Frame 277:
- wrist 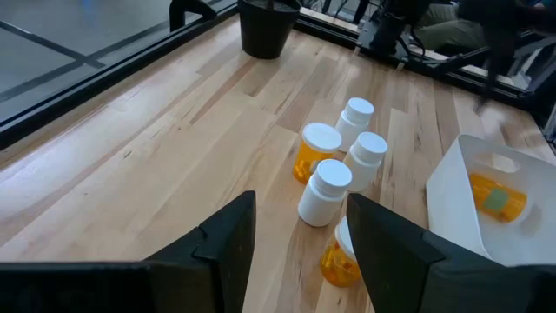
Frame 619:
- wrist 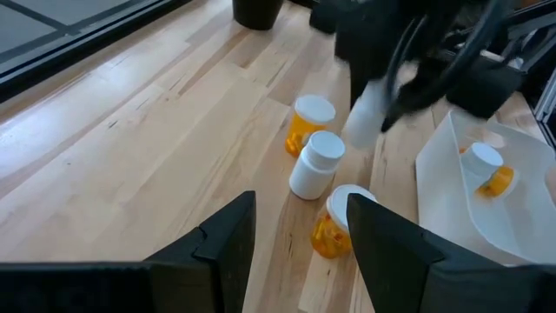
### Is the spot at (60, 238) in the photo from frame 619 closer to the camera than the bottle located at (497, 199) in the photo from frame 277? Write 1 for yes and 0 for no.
1

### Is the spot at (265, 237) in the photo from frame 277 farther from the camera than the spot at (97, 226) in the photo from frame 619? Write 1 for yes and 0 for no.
1

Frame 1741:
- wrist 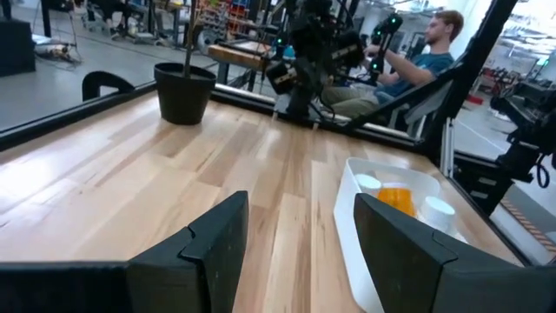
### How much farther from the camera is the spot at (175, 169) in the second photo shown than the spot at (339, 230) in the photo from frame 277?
5.8 cm

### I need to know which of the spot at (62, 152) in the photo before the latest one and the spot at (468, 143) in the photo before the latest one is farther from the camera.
the spot at (468, 143) in the photo before the latest one

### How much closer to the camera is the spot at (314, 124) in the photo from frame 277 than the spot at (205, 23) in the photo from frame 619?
17.5 cm

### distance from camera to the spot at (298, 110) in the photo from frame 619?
around 30.5 cm

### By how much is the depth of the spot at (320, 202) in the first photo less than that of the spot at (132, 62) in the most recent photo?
384.0 cm

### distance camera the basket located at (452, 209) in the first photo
around 30.1 cm

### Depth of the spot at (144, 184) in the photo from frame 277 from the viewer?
around 30.3 cm

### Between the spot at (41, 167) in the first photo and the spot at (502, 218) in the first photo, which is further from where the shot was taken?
the spot at (502, 218) in the first photo

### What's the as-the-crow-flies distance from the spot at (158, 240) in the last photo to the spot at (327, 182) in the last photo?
around 29.4 cm

